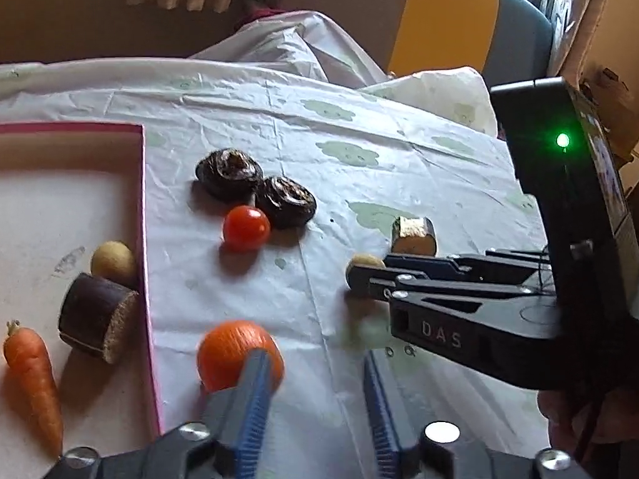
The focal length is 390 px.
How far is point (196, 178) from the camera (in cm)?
27.7
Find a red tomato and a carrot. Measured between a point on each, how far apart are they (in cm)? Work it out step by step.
Red tomato: pixel (247, 224), depth ~ 22.8 cm
Carrot: pixel (24, 349), depth ~ 12.4 cm
Gap across the image ~ 10.0 cm
Depth gap = 22.8 - 12.4 = 10.4 cm
Distance = sqrt(gap across the image**2 + depth gap**2) = sqrt(10.0**2 + 10.4**2) = 14.4 cm
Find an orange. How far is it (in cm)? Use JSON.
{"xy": [222, 351], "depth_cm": 14.5}
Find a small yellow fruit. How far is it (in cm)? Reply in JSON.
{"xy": [114, 261], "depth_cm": 17.0}
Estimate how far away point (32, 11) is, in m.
0.770
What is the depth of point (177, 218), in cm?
24.1
